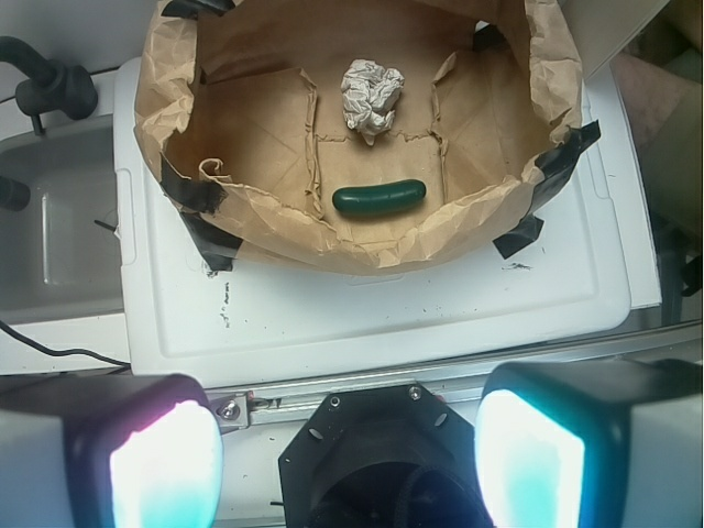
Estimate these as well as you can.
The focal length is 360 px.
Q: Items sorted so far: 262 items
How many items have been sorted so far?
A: 262 items
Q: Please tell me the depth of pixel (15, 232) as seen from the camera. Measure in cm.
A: 35.9 cm
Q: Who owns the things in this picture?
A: The photo can't tell me that.
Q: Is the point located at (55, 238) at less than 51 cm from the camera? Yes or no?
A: yes
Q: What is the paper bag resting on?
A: A white plastic surface
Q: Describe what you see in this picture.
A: An open brown paper bag, held with black tape on a white surface beside a grey sink, has a dark green sausage-shaped object and a crumpled piece of paper inside.
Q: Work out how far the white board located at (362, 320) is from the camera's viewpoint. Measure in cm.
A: 28.7 cm
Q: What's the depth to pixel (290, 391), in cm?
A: 28.5 cm
